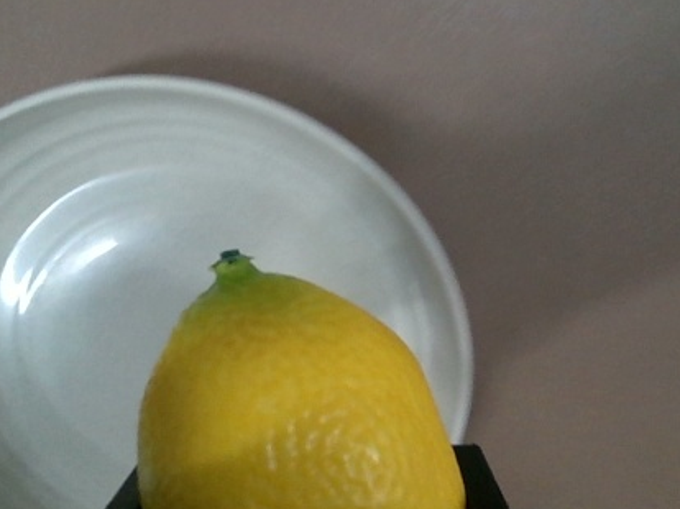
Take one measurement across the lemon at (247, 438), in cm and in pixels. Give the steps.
True span: about 5.8 cm
Opposite edges: (138, 438), (447, 438)
Span in pixels = 447 - 138 = 309 px
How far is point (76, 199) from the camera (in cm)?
20.0
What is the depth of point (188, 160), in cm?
19.7
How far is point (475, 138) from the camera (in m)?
0.209
